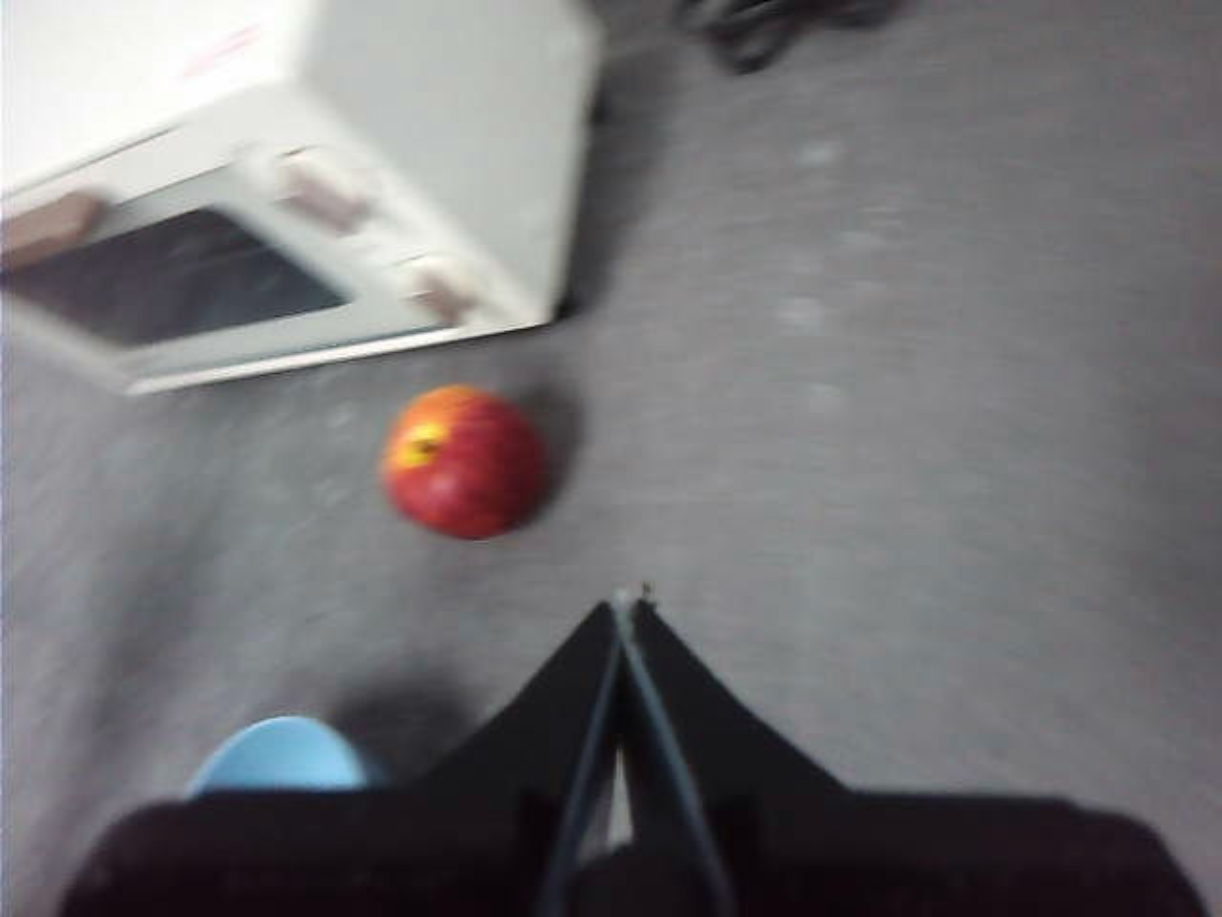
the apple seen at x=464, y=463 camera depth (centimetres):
39.0
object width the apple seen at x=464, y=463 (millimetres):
80
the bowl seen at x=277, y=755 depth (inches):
16.0
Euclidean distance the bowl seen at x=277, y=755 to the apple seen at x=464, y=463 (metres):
0.166
